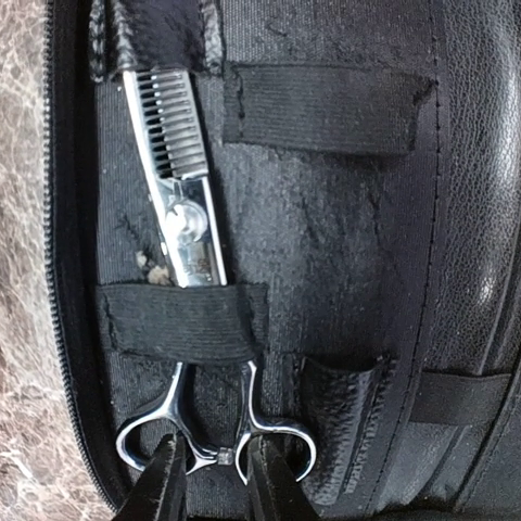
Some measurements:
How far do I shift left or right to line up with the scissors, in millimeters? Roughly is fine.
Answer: left: 12mm
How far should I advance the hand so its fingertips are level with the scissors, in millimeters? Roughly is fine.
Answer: 15mm
